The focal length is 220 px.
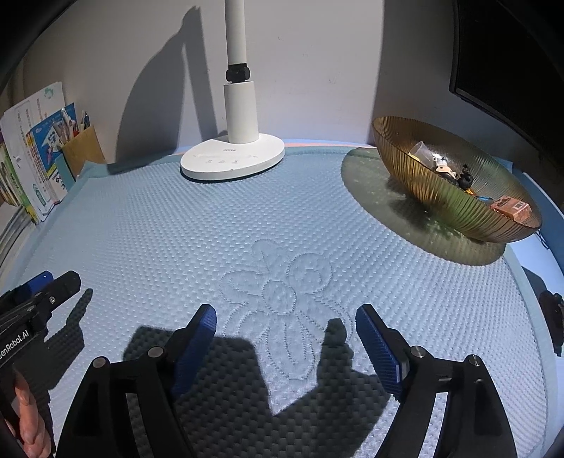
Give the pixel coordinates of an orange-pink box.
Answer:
(513, 208)

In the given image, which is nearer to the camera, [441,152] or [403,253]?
[403,253]

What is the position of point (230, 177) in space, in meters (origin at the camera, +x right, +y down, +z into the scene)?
(-0.064, -0.085, 0.244)

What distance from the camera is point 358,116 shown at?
0.326 m

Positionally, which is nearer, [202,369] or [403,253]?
[202,369]

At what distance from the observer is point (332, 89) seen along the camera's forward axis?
0.292 m

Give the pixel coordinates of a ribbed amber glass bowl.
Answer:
(455,197)

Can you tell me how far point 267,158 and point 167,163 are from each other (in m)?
0.177

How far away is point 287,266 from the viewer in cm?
16.6

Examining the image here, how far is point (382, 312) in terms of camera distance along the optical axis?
0.448 ft

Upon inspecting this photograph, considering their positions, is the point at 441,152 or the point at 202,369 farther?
the point at 441,152

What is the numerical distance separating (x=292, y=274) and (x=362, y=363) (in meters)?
0.081

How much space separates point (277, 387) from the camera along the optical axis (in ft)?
0.350

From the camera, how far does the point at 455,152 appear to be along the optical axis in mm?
267

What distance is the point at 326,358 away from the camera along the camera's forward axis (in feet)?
0.389

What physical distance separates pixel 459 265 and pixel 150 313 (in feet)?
0.902

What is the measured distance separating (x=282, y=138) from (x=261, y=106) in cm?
7.5

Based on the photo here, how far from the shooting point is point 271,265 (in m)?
0.167

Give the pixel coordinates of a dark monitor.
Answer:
(511, 70)

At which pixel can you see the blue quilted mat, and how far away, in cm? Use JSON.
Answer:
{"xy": [212, 226], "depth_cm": 19.8}

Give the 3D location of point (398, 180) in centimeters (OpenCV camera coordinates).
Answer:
(12.3, -7.3, 20.2)
